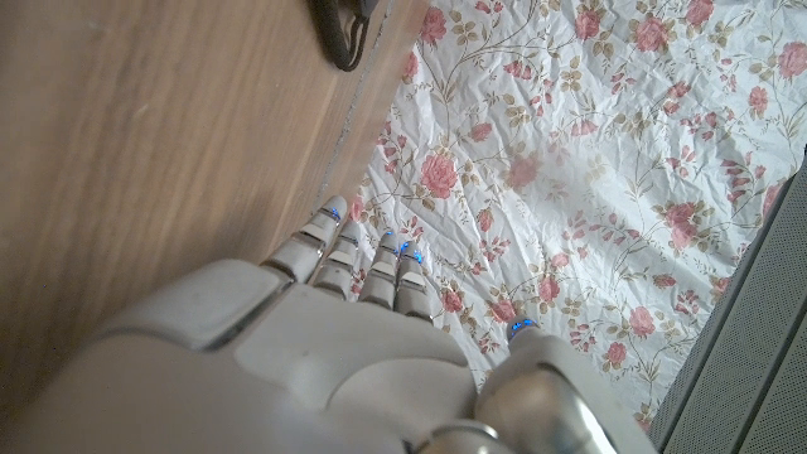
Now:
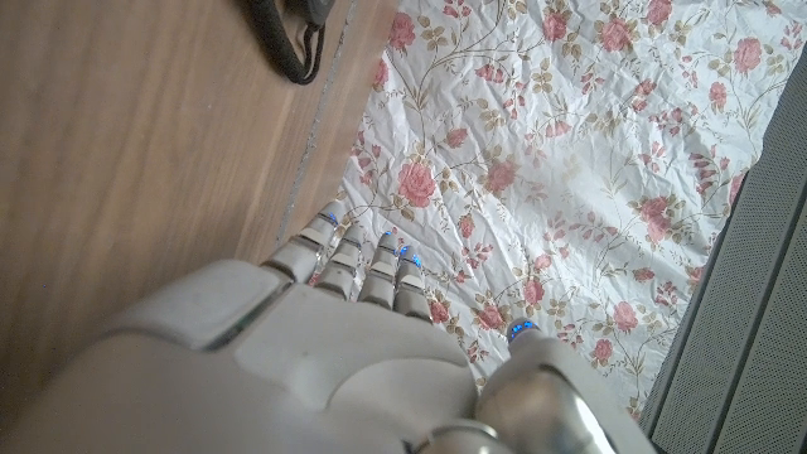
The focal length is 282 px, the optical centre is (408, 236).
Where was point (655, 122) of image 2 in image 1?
[686, 126]
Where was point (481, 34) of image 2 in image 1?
[511, 30]
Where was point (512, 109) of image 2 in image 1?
[538, 106]
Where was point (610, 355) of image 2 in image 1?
[624, 358]
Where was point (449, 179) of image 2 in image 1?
[471, 173]
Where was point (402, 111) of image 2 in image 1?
[429, 103]
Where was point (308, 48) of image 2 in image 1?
[353, 38]
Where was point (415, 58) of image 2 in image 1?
[445, 52]
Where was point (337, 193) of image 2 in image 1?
[362, 180]
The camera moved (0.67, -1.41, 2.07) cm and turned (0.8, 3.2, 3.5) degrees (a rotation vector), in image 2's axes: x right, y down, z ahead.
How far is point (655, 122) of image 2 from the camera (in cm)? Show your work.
Match in image 1: (686, 126)
Lens distortion: small, but non-square pixels can throw off triangulation
Estimated depth ≈ 57.4 cm
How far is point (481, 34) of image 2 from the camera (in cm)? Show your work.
Match in image 1: (511, 30)
Lens distortion: small, but non-square pixels can throw off triangulation
Estimated depth ≈ 53.2 cm
